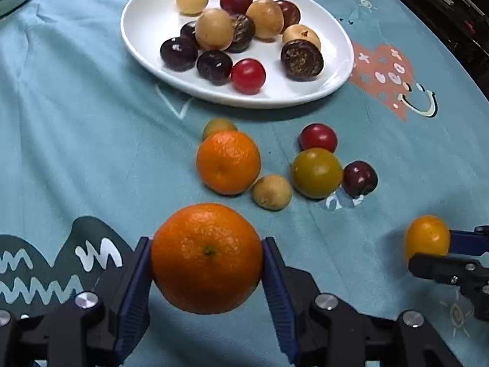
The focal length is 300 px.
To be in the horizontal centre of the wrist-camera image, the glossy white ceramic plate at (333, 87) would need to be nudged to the left.
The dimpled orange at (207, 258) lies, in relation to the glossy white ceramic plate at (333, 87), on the left side of it in the image.
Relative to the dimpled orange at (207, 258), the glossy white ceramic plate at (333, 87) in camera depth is farther.
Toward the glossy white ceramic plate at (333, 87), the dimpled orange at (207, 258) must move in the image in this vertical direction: up.
